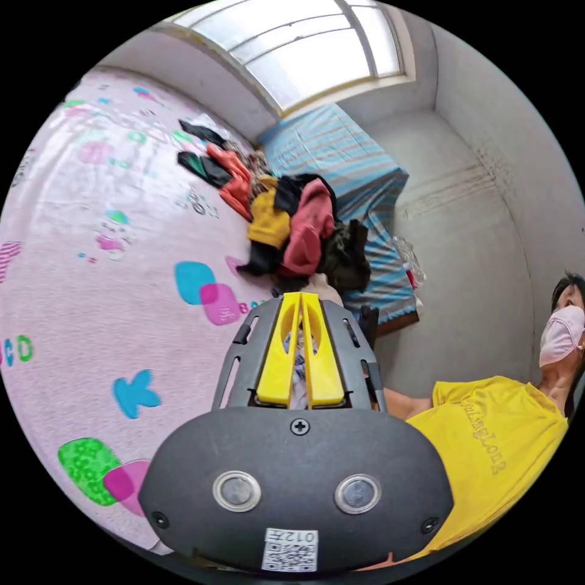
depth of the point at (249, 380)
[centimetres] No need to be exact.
7cm.

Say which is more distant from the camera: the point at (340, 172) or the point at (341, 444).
That would be the point at (340, 172).

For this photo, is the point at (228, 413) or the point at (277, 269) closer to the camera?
The point at (228, 413), by the look of it.

